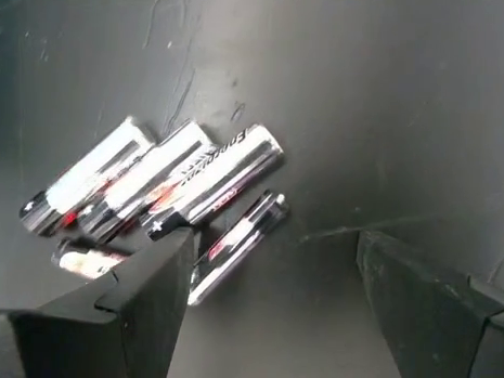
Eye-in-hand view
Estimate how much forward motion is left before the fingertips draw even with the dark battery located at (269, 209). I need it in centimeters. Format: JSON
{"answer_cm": 0.9}
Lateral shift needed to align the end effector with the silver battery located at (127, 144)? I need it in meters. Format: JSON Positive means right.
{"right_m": -0.049}
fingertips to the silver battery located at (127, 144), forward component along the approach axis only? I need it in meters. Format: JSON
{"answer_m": 0.018}
